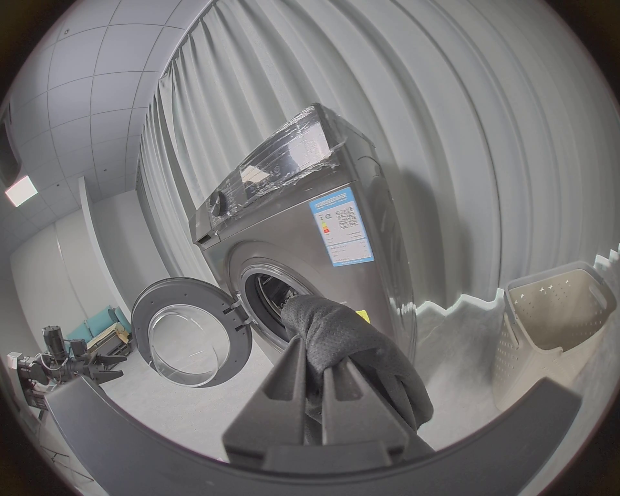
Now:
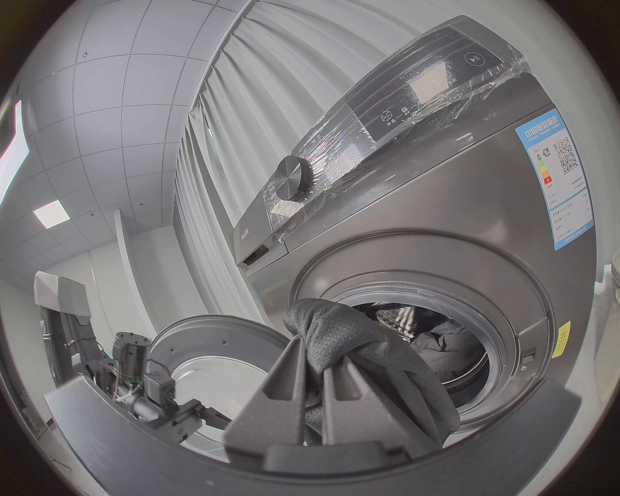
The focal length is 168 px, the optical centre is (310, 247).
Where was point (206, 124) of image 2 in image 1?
[174, 96]
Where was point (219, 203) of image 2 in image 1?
[182, 176]
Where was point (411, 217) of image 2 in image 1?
[265, 236]
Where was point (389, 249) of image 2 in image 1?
[261, 247]
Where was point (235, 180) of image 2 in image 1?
[197, 157]
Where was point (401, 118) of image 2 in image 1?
[257, 190]
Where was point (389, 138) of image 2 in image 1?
[252, 199]
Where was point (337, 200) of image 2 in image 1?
[237, 220]
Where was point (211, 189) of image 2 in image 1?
[175, 161]
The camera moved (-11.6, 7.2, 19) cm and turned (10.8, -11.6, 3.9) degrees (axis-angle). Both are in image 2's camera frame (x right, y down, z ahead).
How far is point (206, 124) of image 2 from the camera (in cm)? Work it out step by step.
Match in image 1: (174, 96)
Lens distortion: too large to triangulate
Depth by eye ≈ 128.2 cm
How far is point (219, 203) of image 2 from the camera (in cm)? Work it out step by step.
Match in image 1: (182, 176)
Lens distortion: too large to triangulate
Depth by eye ≈ 129.6 cm
